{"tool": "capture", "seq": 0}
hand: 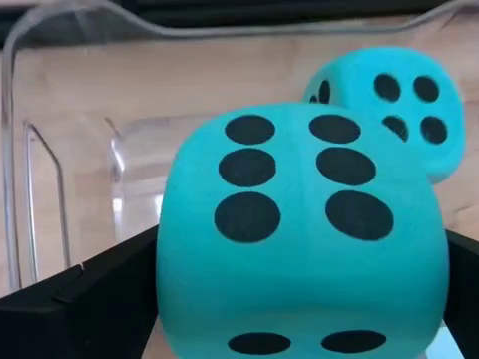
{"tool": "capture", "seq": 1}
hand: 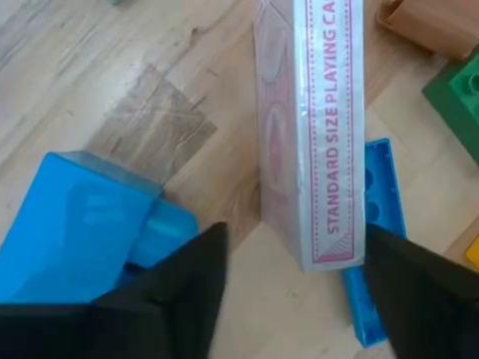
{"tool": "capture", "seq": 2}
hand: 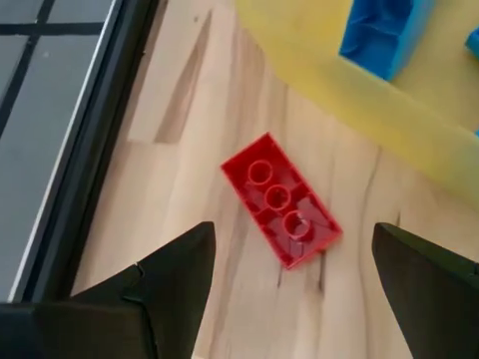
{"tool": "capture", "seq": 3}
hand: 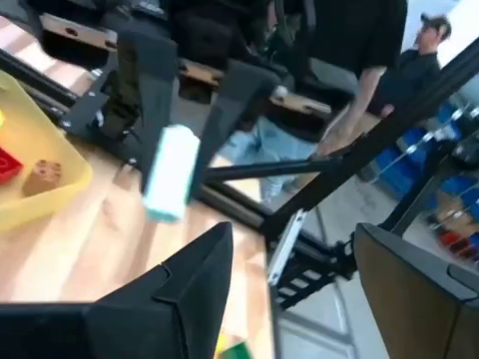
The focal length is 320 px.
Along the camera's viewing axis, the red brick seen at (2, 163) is 40.5 cm out.
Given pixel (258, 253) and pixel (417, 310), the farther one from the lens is pixel (258, 253).
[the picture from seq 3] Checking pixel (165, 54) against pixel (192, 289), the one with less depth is pixel (192, 289).
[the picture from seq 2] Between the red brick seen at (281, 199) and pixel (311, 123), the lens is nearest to the red brick seen at (281, 199).
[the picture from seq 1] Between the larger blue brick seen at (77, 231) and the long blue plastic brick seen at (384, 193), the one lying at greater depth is the long blue plastic brick.
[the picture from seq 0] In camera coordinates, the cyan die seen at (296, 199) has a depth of 7.8 cm.
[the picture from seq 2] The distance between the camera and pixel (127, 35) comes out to 23.8 cm.
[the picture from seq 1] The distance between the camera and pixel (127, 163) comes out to 14.4 cm.
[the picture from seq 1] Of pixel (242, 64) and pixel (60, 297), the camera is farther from pixel (242, 64).
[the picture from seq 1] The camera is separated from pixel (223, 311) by 15.5 cm.
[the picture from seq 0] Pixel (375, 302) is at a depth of 7.0 cm.
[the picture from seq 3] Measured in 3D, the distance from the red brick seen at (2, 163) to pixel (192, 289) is 43.5 cm.
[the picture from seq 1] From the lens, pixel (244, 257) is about 15.3 cm away.
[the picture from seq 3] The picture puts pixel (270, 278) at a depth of 60.7 cm.
